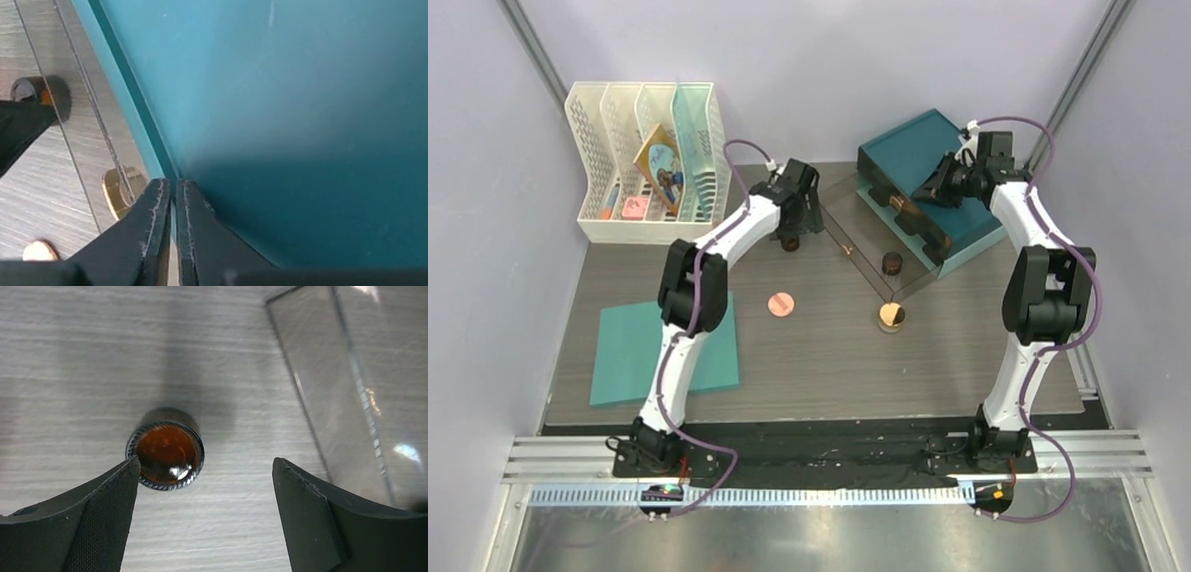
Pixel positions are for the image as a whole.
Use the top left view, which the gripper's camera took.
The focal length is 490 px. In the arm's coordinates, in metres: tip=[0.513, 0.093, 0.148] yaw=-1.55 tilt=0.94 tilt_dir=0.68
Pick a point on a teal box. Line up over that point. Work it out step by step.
Teal box: pixel (344, 18)
Going straight down, the gripper lands at: (172, 188)
Error right in the image: about 0.049 m
Error up in the image: about 0.050 m
Image right, in the arm's axes = (cos(yaw), sin(yaw)) = (cos(-1.55), sin(-1.55)) = (0.021, -1.000)
Image up, in the arm's axes = (-sin(yaw), cos(yaw)) = (1.000, 0.021)
Move = error right * image right + error up * image up = 0.049 * (0.021, -1.000) + 0.050 * (1.000, 0.021) = (0.051, -0.048) m
New position = tip + move = (0.513, 0.093) + (0.051, -0.048) = (0.564, 0.045) m
Distance to move = sqrt(0.051^2 + (-0.048)^2) = 0.070 m
Lined up before the move (within 0.02 m)? 0.070 >= 0.02, so no
